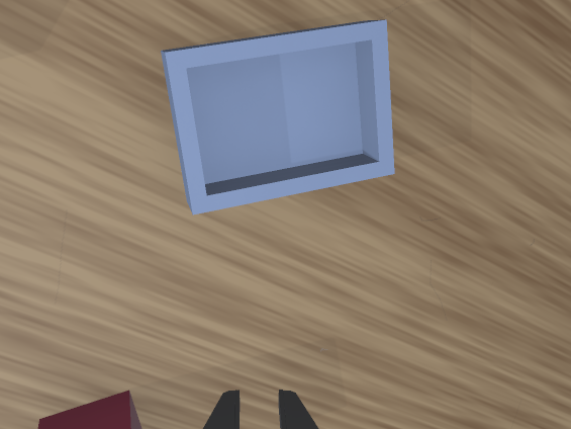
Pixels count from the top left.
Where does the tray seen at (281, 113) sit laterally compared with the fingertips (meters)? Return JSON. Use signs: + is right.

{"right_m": 0.013}

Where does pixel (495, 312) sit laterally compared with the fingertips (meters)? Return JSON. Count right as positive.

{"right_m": 0.136}

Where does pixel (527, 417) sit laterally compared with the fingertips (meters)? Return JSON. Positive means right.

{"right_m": 0.168}

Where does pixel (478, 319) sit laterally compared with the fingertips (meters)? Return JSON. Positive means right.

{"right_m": 0.126}

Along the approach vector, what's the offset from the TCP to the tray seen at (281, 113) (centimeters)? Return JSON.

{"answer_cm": 12.2}

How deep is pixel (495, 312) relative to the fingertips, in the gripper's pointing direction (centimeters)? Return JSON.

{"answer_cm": 13.7}

